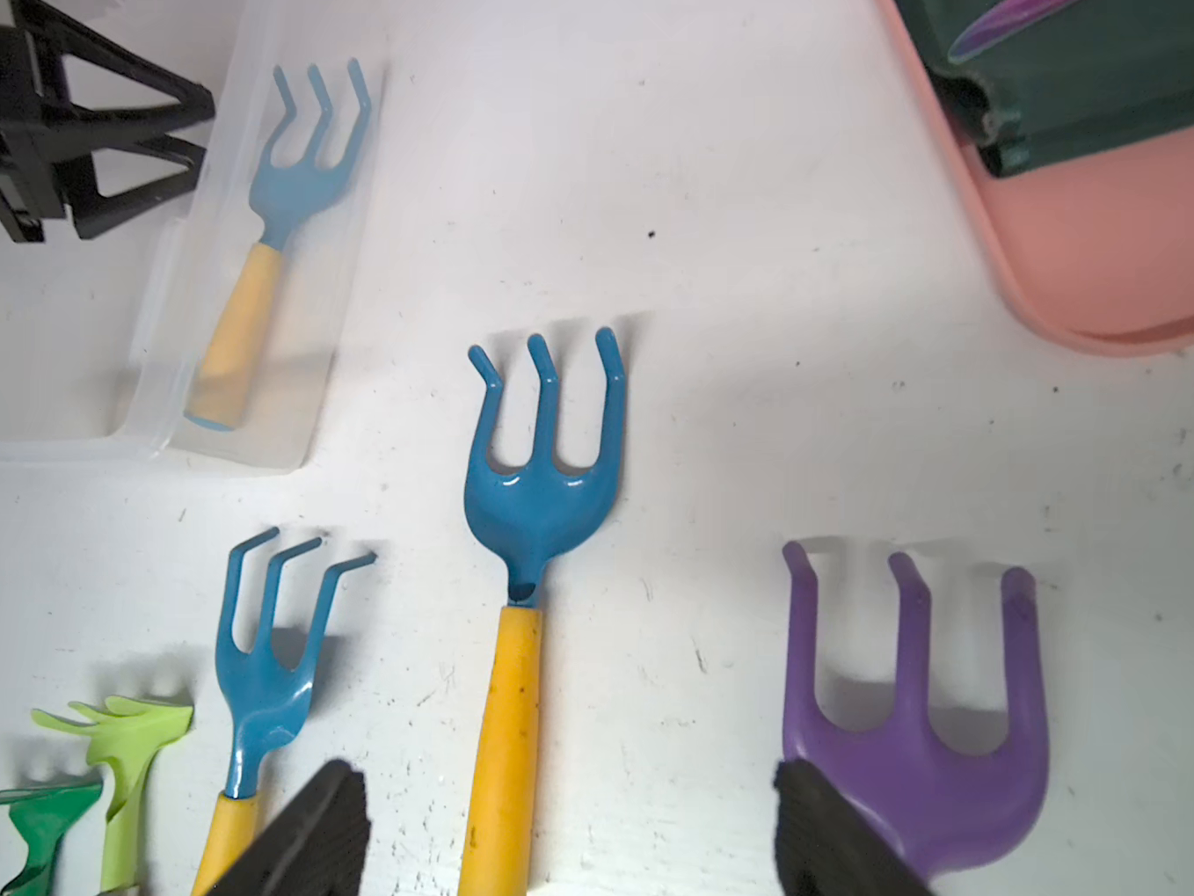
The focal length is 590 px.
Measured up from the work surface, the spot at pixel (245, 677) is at 0.9 inches.
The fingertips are 5.7 inches off the work surface.
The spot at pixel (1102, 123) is 0.6 inches above the work surface.
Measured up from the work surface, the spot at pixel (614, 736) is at 0.0 inches.
